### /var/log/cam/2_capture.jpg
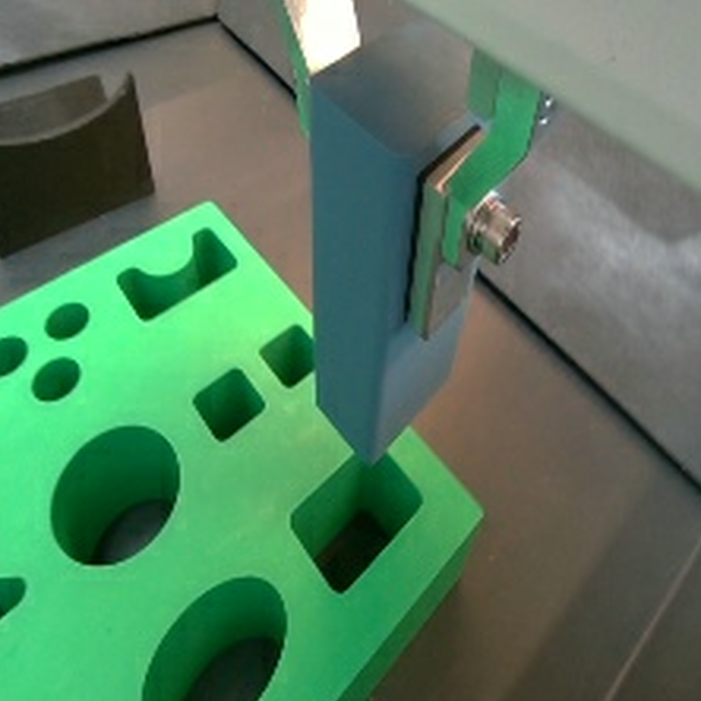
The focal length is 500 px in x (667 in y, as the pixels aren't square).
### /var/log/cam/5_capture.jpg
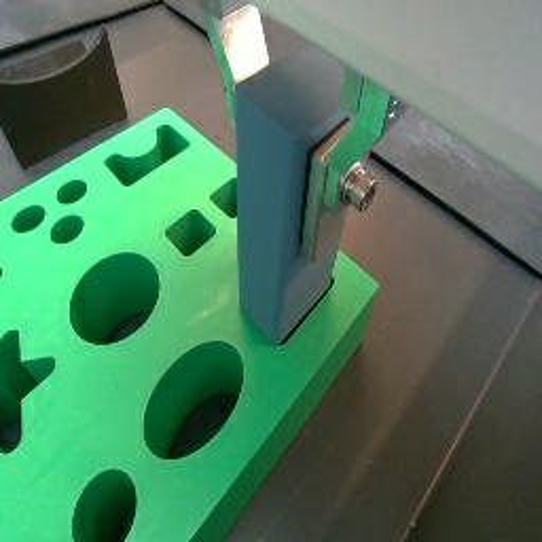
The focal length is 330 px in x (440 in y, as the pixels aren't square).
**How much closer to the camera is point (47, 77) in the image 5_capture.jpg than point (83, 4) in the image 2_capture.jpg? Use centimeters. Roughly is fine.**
21 centimeters

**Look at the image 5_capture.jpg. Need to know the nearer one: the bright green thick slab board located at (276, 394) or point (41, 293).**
the bright green thick slab board located at (276, 394)

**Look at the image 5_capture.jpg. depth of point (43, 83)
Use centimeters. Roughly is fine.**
32 centimeters

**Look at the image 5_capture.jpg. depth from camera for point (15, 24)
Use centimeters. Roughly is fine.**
47 centimeters

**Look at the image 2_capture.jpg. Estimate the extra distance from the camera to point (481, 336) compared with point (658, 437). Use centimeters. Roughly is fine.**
5 centimeters

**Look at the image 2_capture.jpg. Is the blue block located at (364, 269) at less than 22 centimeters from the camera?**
yes

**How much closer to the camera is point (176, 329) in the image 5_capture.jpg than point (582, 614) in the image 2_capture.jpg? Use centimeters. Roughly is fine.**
6 centimeters

